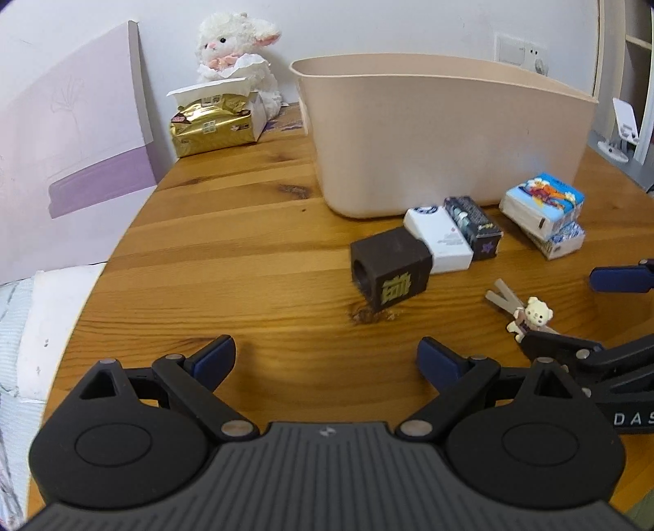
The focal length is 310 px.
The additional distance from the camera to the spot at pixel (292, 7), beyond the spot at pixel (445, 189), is 22.0 cm.
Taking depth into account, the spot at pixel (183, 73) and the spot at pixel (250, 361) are 63.9 cm apart.
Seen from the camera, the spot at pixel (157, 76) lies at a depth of 50.1 cm.
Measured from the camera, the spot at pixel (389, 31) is 49.0 cm away.
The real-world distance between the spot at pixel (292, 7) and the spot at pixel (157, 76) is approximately 32.5 cm.
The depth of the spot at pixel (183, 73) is 50.8 cm.
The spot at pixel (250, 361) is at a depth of 16.5 cm.
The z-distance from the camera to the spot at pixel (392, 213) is 24.2 cm.
